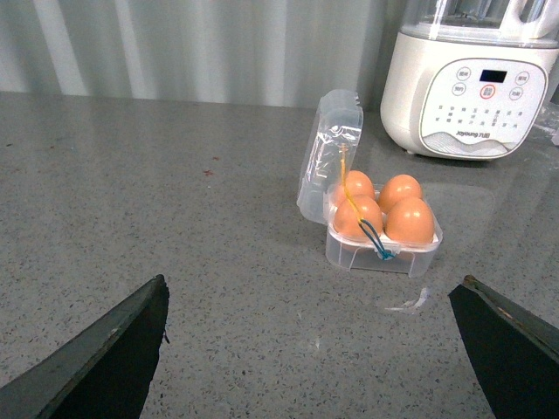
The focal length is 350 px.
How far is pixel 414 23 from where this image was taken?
0.518 metres

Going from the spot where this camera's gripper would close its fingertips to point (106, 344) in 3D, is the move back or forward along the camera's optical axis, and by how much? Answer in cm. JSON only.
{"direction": "back", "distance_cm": 3.1}

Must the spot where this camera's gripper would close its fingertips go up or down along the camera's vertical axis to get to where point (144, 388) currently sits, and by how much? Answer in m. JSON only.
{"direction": "down", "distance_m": 0.022}

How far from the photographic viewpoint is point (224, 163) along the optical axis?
1.621 feet

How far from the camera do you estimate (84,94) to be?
2.474 ft

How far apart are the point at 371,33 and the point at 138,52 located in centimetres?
47.0

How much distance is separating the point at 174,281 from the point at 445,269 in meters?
0.246

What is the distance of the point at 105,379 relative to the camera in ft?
0.228

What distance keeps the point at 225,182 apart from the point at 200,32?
40.7 centimetres

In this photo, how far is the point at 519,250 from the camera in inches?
13.99

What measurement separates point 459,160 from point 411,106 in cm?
12.8

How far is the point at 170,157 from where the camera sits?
0.506m

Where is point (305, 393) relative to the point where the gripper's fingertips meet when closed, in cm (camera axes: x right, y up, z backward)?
(0.8, -9.0, -11.5)

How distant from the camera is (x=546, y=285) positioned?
0.313 m

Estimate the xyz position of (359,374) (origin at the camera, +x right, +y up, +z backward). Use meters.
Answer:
(0.053, -0.105, -0.230)

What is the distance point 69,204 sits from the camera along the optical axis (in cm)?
38.5

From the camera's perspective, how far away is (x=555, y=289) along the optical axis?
309 millimetres

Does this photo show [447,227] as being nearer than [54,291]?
No

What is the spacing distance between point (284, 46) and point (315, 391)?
656mm

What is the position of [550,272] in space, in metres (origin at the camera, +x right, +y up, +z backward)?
(0.258, -0.055, -0.328)

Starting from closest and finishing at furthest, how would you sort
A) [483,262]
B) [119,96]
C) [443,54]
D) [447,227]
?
1. [483,262]
2. [447,227]
3. [443,54]
4. [119,96]

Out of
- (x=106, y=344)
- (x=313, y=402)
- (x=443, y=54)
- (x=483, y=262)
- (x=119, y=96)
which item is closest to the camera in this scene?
(x=106, y=344)

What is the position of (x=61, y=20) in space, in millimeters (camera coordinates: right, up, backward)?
(-425, 381, -676)

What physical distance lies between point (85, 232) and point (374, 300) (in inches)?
11.09

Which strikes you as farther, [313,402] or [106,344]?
[313,402]

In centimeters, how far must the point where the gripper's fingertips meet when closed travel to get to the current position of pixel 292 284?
19.9

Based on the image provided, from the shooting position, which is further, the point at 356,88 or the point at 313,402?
the point at 356,88
